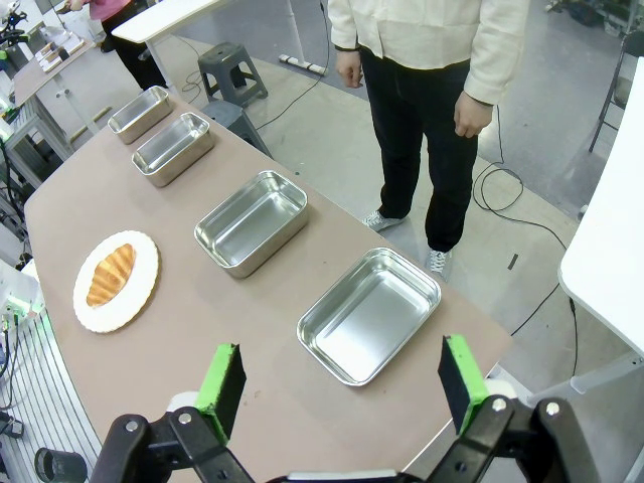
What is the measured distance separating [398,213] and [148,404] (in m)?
1.31

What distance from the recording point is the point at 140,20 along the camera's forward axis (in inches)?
58.86

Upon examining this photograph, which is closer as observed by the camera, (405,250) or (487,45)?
(487,45)

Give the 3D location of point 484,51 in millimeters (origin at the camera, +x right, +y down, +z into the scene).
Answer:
(338, -411, 632)

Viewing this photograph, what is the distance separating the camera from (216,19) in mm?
3485

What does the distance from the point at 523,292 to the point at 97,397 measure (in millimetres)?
1509

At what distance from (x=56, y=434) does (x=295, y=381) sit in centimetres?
69.4

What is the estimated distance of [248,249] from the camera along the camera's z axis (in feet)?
2.06

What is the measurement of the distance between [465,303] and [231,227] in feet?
1.39

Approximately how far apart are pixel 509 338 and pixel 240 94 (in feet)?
7.59

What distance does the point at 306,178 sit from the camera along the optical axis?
74.91 inches

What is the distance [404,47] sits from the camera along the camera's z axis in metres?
0.73

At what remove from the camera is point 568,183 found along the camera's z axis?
1.60 meters

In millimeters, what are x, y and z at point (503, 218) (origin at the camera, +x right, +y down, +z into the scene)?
(850, -140, 1566)

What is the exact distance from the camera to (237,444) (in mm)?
458

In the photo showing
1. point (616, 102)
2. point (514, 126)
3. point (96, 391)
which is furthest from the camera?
point (514, 126)

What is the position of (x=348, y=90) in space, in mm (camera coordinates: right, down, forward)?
(172, -1052, 2260)

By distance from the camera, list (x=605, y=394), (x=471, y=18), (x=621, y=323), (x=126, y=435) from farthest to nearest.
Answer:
(x=605, y=394) > (x=471, y=18) > (x=621, y=323) > (x=126, y=435)

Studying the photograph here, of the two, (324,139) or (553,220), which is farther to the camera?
(324,139)

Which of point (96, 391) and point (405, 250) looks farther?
point (405, 250)

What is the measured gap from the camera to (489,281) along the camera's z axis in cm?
142.7

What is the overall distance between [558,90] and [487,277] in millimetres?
1647

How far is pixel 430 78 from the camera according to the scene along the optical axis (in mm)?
782
